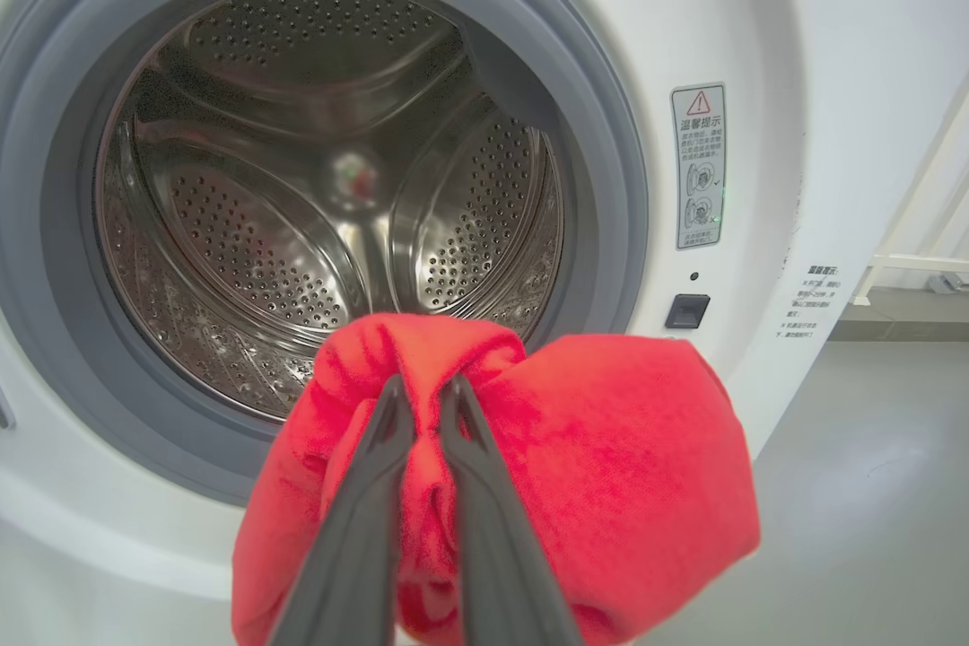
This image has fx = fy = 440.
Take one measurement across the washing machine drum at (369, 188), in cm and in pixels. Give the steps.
Real size: about 31.9 cm
Endpoints: (12, 323), (620, 94)
Apparent size = sqrt((620 - 12)^2 + (323 - 94)^2) = 650 px
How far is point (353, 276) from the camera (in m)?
0.62
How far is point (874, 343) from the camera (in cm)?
134.4
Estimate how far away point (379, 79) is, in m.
0.47
